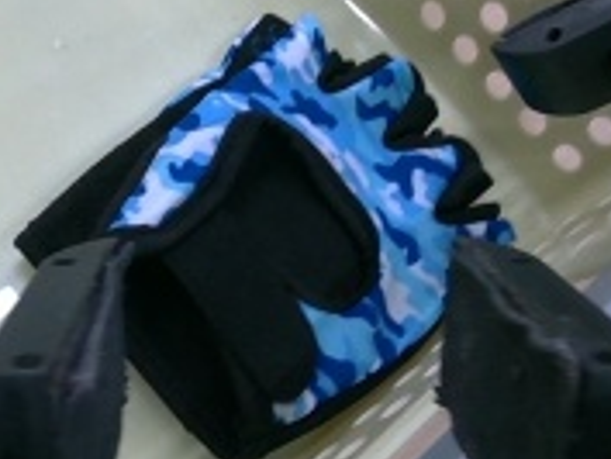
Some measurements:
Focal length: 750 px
Relative to the camera, the surface at (91, 339) sits at a depth of 3.1 inches.
The surface at (115, 257) lies at roughly 3.8 inches from the camera.
Looking through the camera, the surface at (429, 350) is about 7.8 inches away.
The glove seen at (291, 232) sits 7.3 inches from the camera.
Measured from the camera, the surface at (257, 408) is 6.5 inches away.
From the viewpoint of this photo, the surface at (605, 125) is 8.6 inches away.
